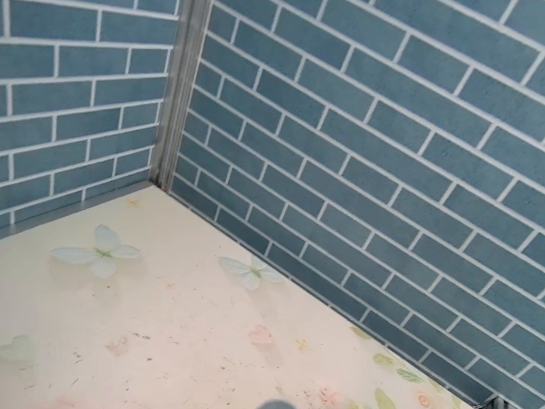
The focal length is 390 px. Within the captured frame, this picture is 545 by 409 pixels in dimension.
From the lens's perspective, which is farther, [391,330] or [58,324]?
[391,330]

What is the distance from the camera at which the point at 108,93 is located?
0.616 m

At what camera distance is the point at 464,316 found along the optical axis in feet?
2.024

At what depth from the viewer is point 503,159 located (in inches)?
21.35

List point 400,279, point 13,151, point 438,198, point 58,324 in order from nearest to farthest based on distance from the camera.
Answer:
point 58,324 < point 13,151 < point 438,198 < point 400,279

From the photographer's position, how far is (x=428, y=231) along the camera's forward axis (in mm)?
610

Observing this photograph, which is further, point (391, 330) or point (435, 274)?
point (391, 330)

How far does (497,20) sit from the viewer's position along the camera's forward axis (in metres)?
0.510

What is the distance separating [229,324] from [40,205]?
32.9 centimetres

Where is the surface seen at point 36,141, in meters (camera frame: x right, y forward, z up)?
(-0.319, 0.551, 0.074)

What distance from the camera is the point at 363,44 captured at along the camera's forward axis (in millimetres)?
585

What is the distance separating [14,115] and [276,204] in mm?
396

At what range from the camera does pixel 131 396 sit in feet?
1.264

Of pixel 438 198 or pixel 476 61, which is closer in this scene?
pixel 476 61

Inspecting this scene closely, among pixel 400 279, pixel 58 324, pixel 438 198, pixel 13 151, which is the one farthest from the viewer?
pixel 400 279

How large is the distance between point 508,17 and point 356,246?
340 millimetres

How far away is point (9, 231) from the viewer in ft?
1.671

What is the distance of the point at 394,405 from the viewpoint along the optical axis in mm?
520

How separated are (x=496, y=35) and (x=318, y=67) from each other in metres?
0.225

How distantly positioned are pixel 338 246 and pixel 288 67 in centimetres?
27.7

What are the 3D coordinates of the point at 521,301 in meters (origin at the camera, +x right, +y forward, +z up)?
(0.373, 0.576, -0.139)

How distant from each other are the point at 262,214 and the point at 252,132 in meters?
0.135

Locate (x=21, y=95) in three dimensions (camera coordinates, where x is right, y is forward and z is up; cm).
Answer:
(-30.7, 51.0, 11.9)
